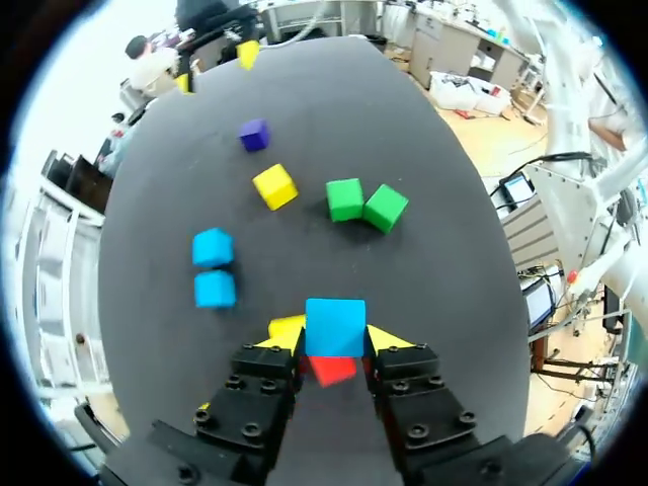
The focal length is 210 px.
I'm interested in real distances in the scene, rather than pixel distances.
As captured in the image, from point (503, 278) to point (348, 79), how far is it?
397mm

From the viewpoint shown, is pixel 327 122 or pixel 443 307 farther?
pixel 327 122

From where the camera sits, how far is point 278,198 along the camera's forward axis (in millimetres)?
212

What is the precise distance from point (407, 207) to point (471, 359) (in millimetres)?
186

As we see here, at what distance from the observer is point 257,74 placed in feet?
1.051

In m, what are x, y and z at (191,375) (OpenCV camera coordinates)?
(-0.167, 0.149, 0.176)

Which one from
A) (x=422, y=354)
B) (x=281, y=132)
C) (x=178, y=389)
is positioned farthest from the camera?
(x=281, y=132)

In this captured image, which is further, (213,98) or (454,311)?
(213,98)

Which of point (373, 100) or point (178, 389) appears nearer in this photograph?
point (178, 389)

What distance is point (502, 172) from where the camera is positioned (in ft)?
3.584

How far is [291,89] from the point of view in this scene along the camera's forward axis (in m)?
0.292

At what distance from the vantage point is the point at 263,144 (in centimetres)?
24.5

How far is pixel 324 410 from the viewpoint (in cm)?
16.7

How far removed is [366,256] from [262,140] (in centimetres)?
19.3

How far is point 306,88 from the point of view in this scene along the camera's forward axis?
0.290 m

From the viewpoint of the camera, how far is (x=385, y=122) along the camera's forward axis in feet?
0.853

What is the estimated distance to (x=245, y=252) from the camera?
0.214 m

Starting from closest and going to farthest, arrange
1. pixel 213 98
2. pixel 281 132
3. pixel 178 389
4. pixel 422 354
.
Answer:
pixel 422 354, pixel 178 389, pixel 281 132, pixel 213 98

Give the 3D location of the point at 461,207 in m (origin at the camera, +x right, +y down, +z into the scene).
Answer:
(0.153, -0.049, 0.220)

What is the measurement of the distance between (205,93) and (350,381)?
1.919 feet

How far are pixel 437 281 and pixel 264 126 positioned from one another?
0.917 feet

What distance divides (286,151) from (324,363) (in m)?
0.243

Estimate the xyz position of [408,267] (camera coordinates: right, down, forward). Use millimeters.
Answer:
(75, 20, 204)
